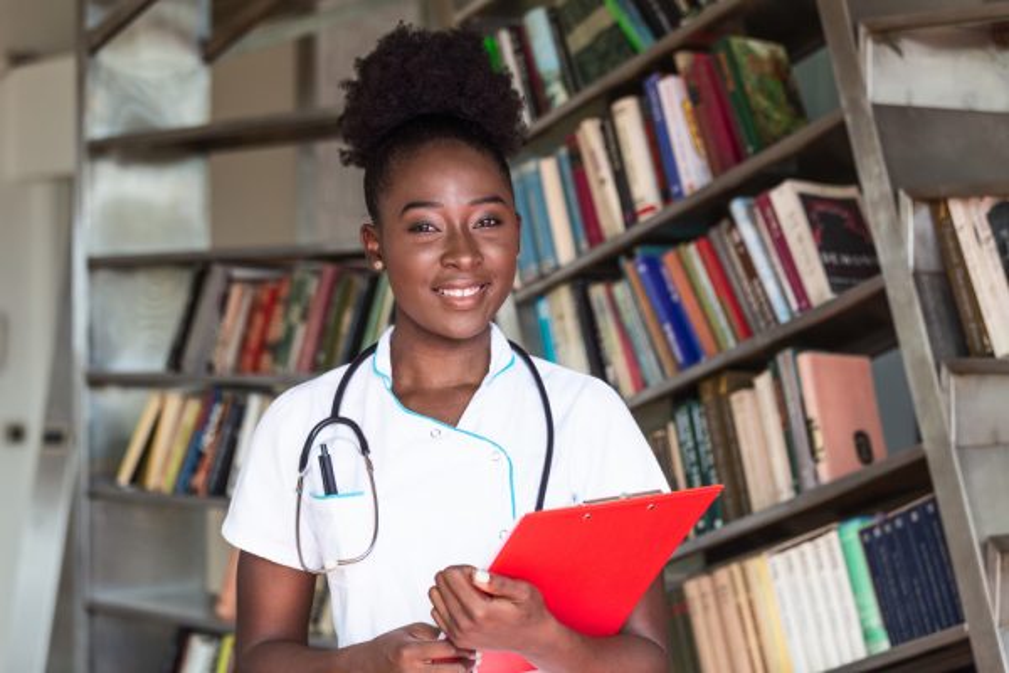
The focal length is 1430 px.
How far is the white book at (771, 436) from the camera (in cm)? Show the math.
Edge pixels: (762, 371), (786, 500)
Real size ≈ 21.7 cm
Apparent size = sqrt((786 - 762)^2 + (500 - 371)^2) = 131 px
Distance from the camera = focal length * real size / apparent size = 1430 * 21.7 / 131 = 236.9 cm
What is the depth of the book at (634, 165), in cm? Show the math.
Edge pixels: (623, 98), (651, 216)
Real size ≈ 22.6 cm
Apparent size = sqrt((651 - 623)^2 + (216 - 98)^2) = 121 px
Distance from the camera = focal length * real size / apparent size = 1430 * 22.6 / 121 = 267.1 cm
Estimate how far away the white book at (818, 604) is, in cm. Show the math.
Edge pixels: (808, 542), (826, 669)
Real size ≈ 20.2 cm
Apparent size = sqrt((826 - 808)^2 + (669 - 542)^2) = 128 px
Distance from the camera = focal length * real size / apparent size = 1430 * 20.2 / 128 = 225.7 cm
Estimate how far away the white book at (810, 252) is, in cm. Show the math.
Edge pixels: (813, 183), (813, 306)
Real size ≈ 20.3 cm
Apparent size = 306 - 183 = 123 px
Distance from the camera = focal length * real size / apparent size = 1430 * 20.3 / 123 = 236.0 cm
